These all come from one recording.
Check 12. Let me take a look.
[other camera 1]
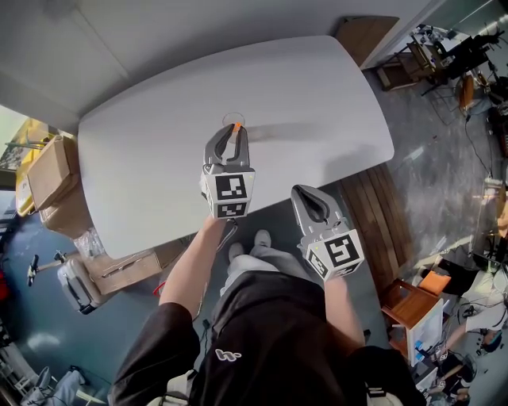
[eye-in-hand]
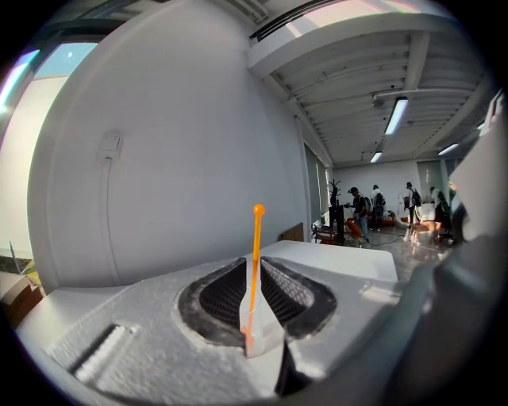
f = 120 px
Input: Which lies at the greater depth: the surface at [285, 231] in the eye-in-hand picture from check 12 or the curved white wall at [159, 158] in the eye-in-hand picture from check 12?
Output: surface at [285, 231] in the eye-in-hand picture from check 12
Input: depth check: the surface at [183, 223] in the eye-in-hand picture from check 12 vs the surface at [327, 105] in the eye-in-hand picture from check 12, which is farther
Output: surface at [327, 105] in the eye-in-hand picture from check 12
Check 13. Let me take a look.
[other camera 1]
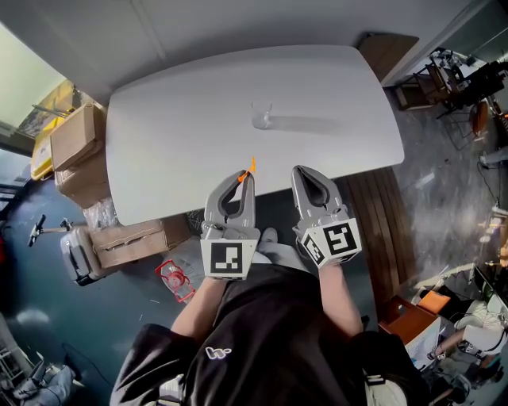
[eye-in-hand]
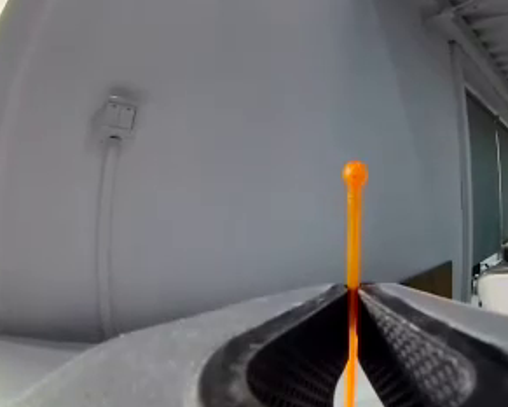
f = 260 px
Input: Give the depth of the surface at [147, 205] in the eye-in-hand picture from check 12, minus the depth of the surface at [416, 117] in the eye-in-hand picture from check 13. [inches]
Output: -29.3
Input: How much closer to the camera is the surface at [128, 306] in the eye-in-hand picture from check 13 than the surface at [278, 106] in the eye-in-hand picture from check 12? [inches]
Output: 22.0
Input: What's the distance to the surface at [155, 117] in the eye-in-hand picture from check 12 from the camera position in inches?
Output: 14.2
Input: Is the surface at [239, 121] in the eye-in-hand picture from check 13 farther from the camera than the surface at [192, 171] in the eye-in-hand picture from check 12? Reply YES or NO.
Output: YES
